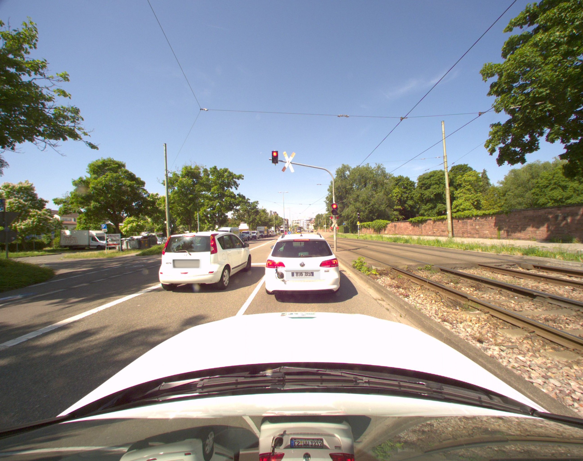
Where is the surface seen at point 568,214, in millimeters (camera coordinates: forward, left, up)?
(11749, -14703, 772)

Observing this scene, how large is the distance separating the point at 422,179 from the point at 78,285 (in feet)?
297

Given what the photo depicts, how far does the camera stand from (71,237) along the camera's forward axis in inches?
1340

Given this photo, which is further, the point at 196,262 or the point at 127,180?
the point at 127,180

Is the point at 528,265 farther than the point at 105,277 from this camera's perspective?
No

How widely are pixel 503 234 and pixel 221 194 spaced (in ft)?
106

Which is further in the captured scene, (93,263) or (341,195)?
(341,195)

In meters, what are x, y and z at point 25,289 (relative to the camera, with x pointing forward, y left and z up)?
(7.38, 9.14, -2.01)

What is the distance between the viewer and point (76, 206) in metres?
19.7

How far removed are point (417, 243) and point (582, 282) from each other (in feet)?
33.8

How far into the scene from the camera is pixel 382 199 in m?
50.9

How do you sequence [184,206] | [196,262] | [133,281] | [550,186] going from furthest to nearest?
[550,186], [184,206], [133,281], [196,262]

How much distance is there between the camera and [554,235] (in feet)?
40.6

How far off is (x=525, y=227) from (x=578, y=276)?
10.6m

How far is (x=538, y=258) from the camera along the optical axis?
802 cm

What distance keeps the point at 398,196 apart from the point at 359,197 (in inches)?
1192

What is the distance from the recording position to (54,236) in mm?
32894

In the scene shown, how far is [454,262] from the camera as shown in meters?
8.04

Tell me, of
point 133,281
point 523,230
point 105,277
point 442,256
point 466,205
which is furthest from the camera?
point 466,205

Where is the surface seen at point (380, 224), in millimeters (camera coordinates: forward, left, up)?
(37525, -14644, 782)

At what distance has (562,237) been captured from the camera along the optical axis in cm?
1186

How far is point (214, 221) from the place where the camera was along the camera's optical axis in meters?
35.8

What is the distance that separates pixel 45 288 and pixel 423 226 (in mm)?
29586
